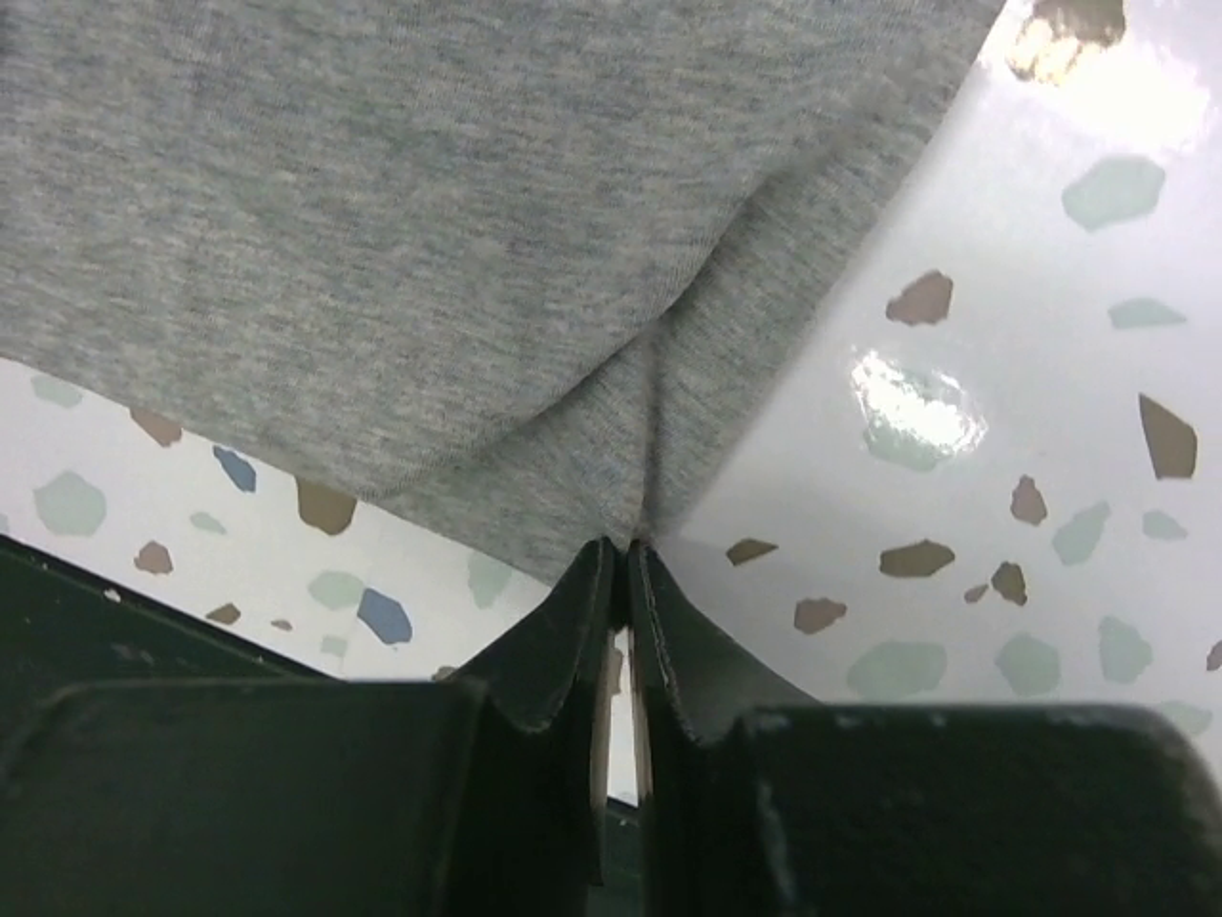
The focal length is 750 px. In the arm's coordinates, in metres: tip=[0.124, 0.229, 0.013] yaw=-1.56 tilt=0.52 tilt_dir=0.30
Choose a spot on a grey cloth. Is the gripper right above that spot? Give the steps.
Grey cloth: pixel (482, 262)
Where the gripper would land: (623, 548)
Error right in the picture ≈ -0.024 m
Error up in the picture ≈ 0.057 m
Picture right, in the arm's axes = (cos(yaw), sin(yaw)) = (cos(-1.56), sin(-1.56)) = (0.011, -1.000)
Picture up, in the arm's axes = (-sin(yaw), cos(yaw)) = (1.000, 0.011)
Move = error right · picture right + error up · picture up = -0.024 · (0.011, -1.000) + 0.057 · (1.000, 0.011) = (0.057, 0.025) m
Target = tip + move = (0.124, 0.229) + (0.057, 0.025) = (0.181, 0.254) m
Length of the move = √(0.057² + 0.025²) = 0.062 m
Lined up (within 0.02 m)? 0.062 ≥ 0.02, so no
